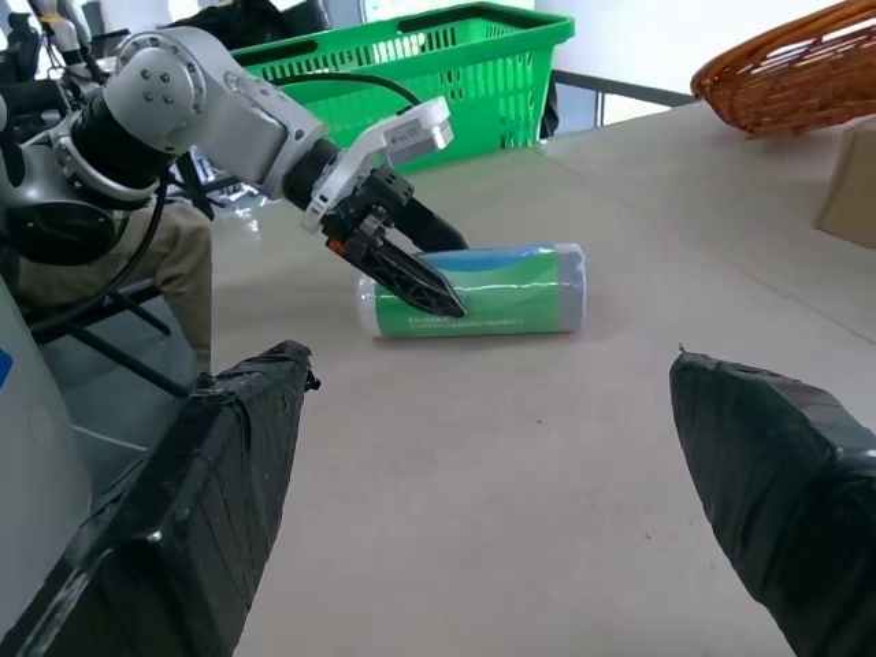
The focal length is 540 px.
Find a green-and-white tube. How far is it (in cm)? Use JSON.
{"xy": [515, 290], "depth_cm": 34.1}
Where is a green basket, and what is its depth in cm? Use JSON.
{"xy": [482, 55], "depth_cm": 59.4}
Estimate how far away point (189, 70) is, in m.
0.306
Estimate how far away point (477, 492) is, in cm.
26.7
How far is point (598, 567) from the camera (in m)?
0.229
